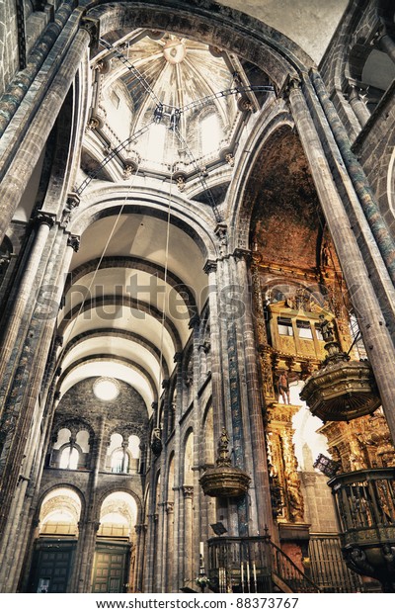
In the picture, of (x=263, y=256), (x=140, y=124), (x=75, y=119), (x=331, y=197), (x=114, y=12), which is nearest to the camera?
(x=331, y=197)

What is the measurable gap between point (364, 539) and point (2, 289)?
7.74 meters

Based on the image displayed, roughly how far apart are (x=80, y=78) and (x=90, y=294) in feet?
32.7

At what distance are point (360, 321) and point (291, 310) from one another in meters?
7.40

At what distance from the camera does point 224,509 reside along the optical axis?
9.23 m

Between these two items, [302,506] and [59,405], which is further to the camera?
[59,405]

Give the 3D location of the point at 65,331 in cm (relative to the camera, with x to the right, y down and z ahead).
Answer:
(-586, 112, 1862)

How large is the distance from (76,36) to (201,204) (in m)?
7.89

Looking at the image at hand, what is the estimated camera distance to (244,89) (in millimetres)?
12414

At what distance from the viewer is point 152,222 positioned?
15.5m

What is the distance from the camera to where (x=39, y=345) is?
358 inches

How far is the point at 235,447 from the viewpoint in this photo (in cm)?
982

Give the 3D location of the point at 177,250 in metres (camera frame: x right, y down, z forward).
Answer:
(-0.78, -2.16, 16.19)

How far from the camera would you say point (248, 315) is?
11320mm

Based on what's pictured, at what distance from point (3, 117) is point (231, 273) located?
8.13 m

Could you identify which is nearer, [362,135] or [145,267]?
[362,135]

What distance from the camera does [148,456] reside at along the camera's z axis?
23922 mm

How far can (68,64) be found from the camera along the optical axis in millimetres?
6914

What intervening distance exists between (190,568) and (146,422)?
42.6ft

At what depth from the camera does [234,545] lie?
27.6 feet

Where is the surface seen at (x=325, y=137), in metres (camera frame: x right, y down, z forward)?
(2.25, -2.96, 7.38)

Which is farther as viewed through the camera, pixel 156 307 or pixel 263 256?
pixel 156 307

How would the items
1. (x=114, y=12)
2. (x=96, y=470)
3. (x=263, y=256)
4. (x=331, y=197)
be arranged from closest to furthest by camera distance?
(x=331, y=197)
(x=114, y=12)
(x=263, y=256)
(x=96, y=470)
